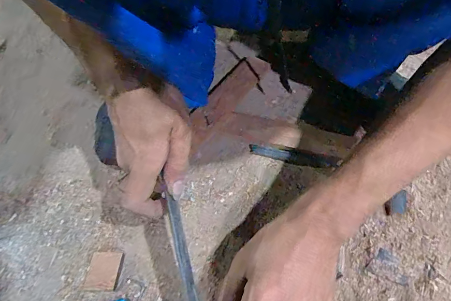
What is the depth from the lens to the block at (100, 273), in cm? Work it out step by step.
Opposite edges: (82, 289), (123, 253)
Real size across the view ≈ 5.3 cm
Size in pixels = sqrt((123 - 82)^2 + (289 - 253)^2) = 55 px
Focal length ≈ 330 px
Distance from the camera = focal length * real size / size in pixels = 330 * 5.3 / 55 = 31.8 cm
